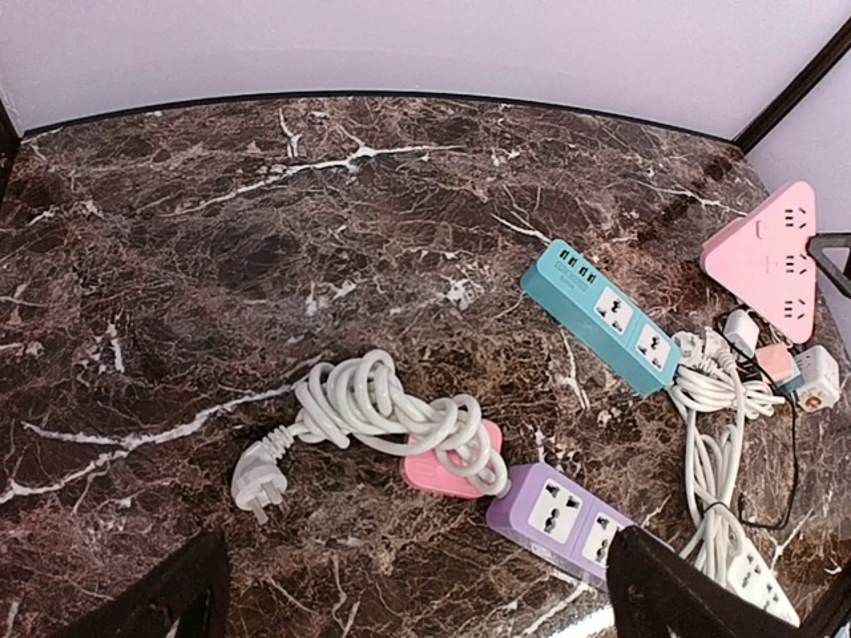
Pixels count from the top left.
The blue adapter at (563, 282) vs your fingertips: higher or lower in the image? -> higher
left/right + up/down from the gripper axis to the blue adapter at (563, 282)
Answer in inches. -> 4.6 right, 1.2 down
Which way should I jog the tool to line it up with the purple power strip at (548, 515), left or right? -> right
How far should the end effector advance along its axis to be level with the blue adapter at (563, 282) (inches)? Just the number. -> 11.0
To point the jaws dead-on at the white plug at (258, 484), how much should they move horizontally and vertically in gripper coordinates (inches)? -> 3.7 left, 3.8 down
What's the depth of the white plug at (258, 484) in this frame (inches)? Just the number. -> 9.5
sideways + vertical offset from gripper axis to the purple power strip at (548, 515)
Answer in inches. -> 3.2 right, 5.2 down
